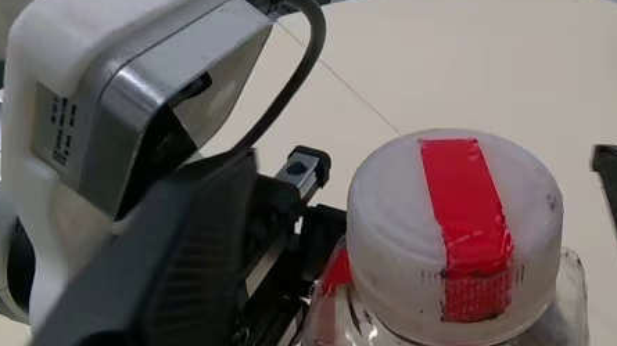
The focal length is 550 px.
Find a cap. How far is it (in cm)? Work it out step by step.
Location: (452, 231)
Endpoints: (347, 234), (558, 245)
Size in the image = √((558 − 347)² + (245 − 234)²) = 211 px
Physical size ≈ 3.1 cm
Depth = focal length × physical size / size in the image = 550 × 3.1 / 211 = 8.1 cm
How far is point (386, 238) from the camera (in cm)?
7.6
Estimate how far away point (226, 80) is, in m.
0.113
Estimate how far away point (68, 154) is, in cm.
9.6
